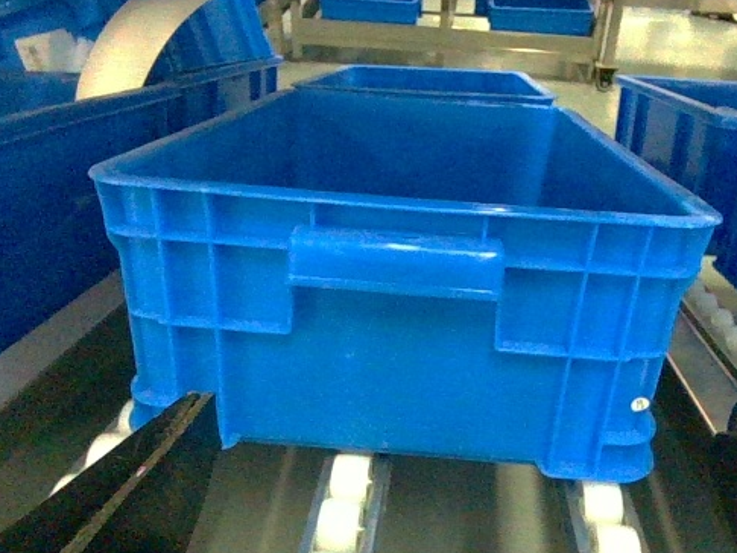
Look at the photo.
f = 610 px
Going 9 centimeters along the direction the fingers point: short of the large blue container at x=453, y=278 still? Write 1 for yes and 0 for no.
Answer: 1
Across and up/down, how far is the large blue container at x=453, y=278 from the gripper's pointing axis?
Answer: 1.0 centimeters right, then 8.8 centimeters down
